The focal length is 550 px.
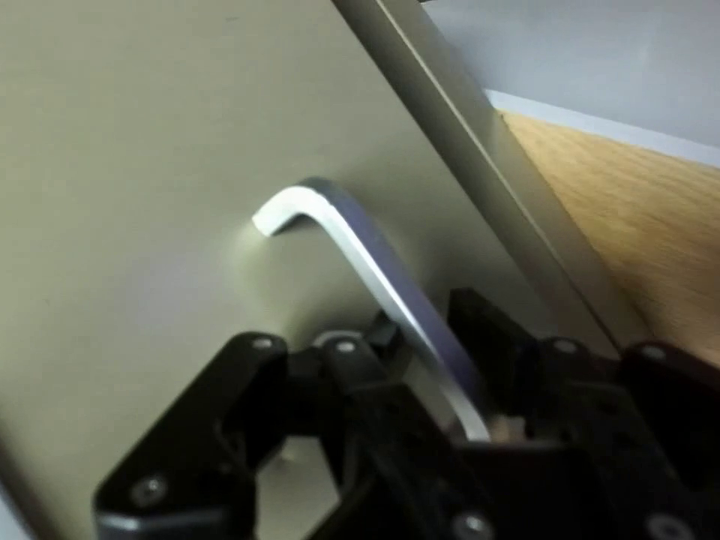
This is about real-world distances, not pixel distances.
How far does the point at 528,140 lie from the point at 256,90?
0.22m

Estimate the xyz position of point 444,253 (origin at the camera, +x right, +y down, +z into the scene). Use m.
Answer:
(0.032, -0.006, 0.212)

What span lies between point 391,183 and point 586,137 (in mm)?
184

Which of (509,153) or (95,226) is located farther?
(509,153)

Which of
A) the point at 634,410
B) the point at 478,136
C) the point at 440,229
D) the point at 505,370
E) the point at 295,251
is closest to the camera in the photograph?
the point at 634,410

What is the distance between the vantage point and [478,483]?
7.7 centimetres

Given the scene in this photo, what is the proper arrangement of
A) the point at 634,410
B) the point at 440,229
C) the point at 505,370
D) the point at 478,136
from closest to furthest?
1. the point at 634,410
2. the point at 505,370
3. the point at 440,229
4. the point at 478,136

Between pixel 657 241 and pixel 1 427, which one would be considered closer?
pixel 1 427

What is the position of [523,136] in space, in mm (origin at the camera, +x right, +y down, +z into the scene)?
(104, -86, 363)

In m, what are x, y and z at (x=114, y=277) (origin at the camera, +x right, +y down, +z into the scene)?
(-0.065, 0.002, 0.141)

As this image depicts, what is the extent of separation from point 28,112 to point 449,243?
0.484 ft

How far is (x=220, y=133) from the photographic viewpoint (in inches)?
6.93

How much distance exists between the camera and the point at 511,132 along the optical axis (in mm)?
365

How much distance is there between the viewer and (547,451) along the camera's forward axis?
0.313 feet

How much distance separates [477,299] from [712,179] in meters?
0.23

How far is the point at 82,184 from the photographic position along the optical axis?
14.5 cm

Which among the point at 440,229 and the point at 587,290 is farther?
the point at 587,290

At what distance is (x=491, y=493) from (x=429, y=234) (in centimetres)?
13.5

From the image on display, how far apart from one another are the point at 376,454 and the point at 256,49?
16.2 centimetres

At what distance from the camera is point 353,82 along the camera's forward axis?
22.4cm

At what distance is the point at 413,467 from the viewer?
8.1cm

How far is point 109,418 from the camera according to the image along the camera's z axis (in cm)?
12.9

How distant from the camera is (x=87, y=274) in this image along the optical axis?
137 mm
